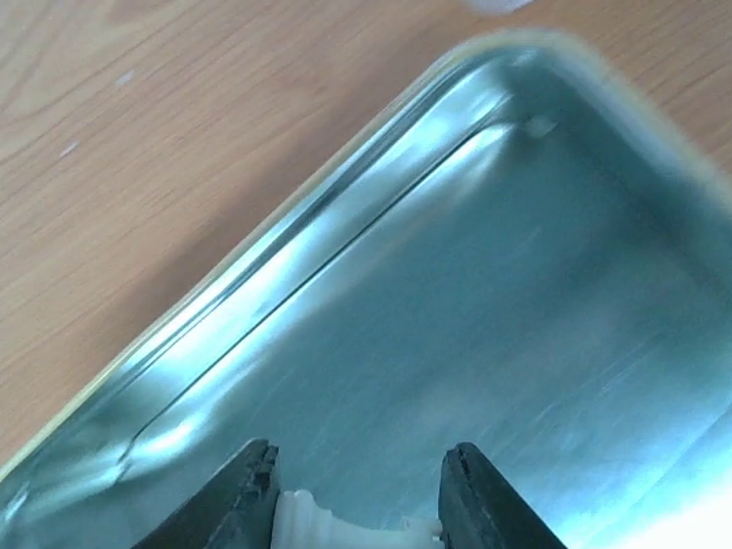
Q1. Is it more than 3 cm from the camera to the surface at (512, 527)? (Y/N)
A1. Y

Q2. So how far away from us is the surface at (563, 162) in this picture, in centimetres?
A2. About 14.8 cm

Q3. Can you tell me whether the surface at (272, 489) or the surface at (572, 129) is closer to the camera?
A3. The surface at (272, 489)

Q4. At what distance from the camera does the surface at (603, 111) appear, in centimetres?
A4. About 14.8 cm

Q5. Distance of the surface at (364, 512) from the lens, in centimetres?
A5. About 15.9 cm

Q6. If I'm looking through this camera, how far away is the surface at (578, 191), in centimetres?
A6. About 14.6 cm

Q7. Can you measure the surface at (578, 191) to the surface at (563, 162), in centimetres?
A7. About 0.9 cm

